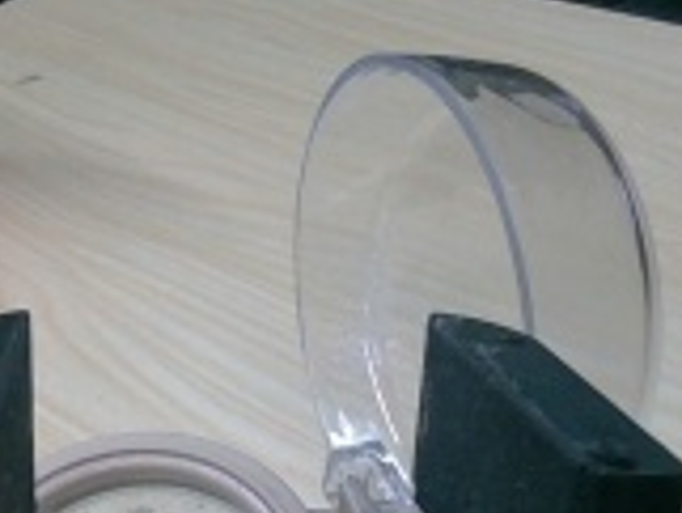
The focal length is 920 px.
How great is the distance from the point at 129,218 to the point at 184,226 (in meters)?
0.03

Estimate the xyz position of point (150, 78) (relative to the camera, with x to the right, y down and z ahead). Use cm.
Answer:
(-10.7, -10.0, 51.3)

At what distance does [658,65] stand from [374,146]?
366 millimetres

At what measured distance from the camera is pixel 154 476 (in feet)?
0.62

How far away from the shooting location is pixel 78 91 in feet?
1.67

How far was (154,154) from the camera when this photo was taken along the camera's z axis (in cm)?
45.1

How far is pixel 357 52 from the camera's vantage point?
1.701ft

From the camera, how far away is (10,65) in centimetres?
53.8

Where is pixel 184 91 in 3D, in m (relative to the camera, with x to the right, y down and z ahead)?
(-0.086, -0.089, 0.499)

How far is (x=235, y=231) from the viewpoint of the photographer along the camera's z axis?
40.1 cm

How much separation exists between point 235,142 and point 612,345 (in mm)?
357

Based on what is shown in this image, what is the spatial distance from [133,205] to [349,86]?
28.7cm

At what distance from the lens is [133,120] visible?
0.48m

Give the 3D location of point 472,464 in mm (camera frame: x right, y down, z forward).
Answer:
(12, 20, 92)

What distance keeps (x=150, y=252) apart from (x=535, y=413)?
326mm

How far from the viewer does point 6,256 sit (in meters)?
0.40

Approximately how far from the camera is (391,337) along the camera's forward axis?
0.576ft

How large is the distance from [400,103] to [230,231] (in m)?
0.26
